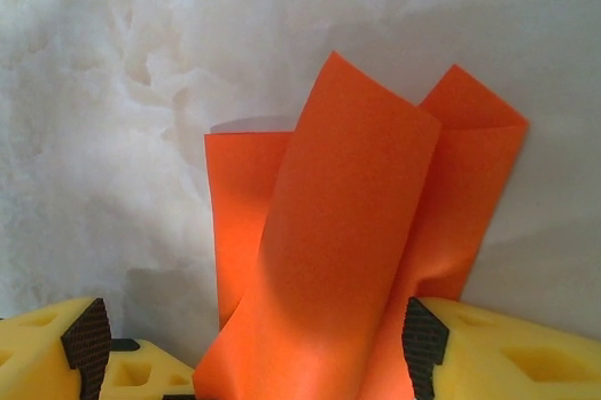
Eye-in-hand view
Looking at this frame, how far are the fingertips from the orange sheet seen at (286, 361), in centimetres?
1.1 centimetres.
